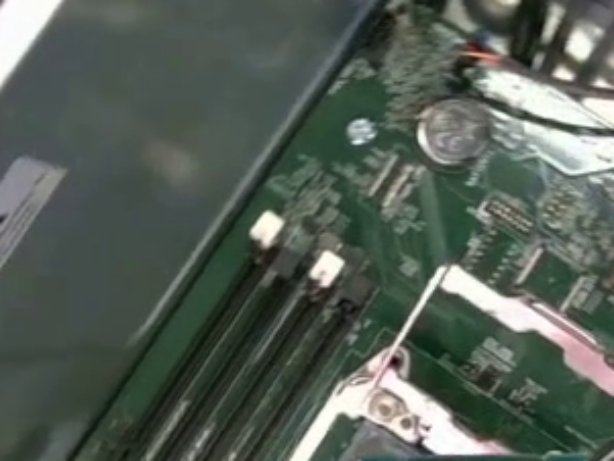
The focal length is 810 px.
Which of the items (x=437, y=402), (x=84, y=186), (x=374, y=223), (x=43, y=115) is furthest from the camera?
(x=374, y=223)

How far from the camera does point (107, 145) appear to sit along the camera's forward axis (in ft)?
0.523

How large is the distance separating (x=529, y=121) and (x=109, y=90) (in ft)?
0.450

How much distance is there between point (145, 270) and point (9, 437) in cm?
5.2

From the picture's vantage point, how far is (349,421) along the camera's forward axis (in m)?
0.235

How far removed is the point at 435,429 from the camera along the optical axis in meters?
0.225

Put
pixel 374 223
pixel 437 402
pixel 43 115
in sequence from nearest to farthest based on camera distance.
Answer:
pixel 43 115, pixel 437 402, pixel 374 223

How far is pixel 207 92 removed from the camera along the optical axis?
7.26 inches

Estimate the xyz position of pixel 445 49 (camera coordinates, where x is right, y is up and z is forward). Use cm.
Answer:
(4.3, 5.6, 24.6)

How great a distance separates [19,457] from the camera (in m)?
0.224

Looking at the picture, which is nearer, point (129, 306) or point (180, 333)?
point (129, 306)

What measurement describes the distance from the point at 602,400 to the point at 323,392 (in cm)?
8.2

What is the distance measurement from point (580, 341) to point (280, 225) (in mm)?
94

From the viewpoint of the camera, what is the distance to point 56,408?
222 mm

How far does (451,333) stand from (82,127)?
12.9cm

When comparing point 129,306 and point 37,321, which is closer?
point 37,321

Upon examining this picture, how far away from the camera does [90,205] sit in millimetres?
168

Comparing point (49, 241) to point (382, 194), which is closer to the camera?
point (49, 241)

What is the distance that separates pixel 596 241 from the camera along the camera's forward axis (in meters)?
0.232

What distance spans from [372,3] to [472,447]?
0.135 metres

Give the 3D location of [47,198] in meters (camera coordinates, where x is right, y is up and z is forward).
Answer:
(-0.046, 0.006, 0.152)

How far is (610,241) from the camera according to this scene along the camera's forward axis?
0.231 m

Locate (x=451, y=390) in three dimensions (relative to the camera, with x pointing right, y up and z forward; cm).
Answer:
(4.3, -4.7, 23.3)
